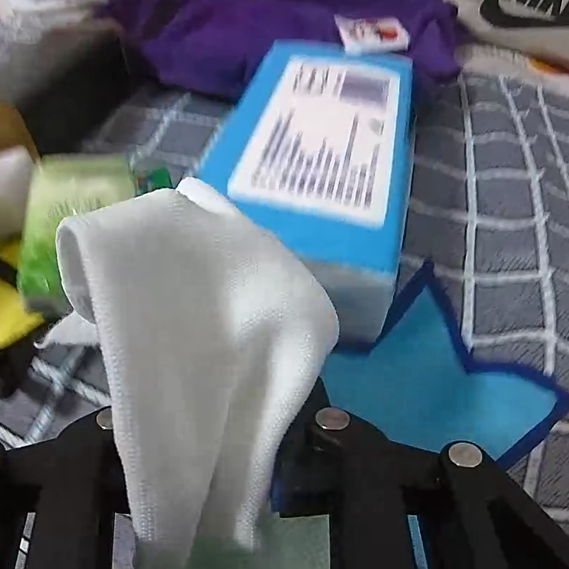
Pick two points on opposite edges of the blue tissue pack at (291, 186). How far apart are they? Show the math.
Actual span: about 8.9 cm
Edges: (196, 173), (407, 203)
Span in pixels = sqrt((407 - 196)^2 + (203 - 173)^2) = 213 px
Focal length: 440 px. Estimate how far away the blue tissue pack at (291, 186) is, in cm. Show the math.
Distance from the camera = focal length * actual span / span in pixels = 440 * 8.9 / 213 = 18.4 cm
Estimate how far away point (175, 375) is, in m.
0.080
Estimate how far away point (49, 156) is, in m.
0.277
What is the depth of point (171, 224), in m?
0.094
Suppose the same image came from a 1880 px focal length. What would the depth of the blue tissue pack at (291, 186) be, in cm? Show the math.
Distance from the camera = focal length * actual span / span in pixels = 1880 * 8.9 / 213 = 78.6 cm
